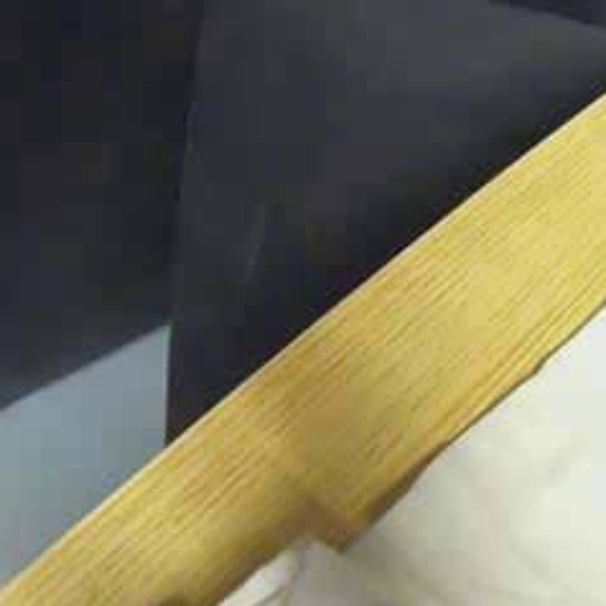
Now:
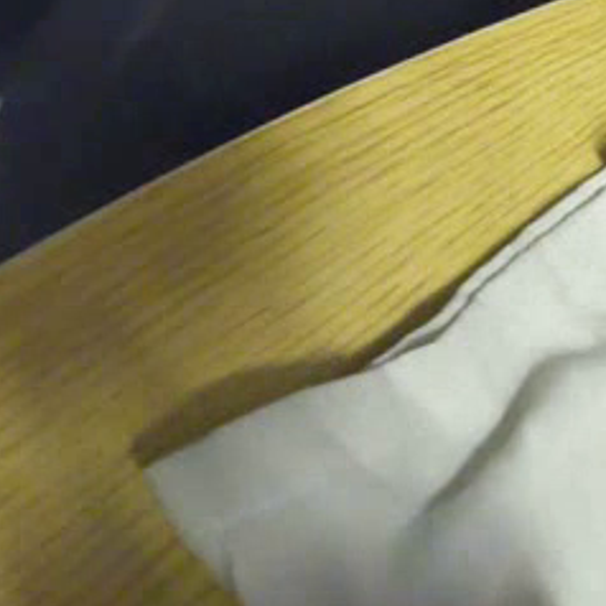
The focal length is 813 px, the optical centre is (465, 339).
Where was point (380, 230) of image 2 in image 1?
[370, 410]
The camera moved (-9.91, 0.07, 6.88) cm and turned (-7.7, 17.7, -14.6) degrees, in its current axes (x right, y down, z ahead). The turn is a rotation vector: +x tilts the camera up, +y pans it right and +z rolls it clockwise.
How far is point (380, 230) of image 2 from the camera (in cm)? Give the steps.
Same point in image 1: (370, 410)
Lens distortion: too large to triangulate
Depth by eye ≈ 19.3 cm
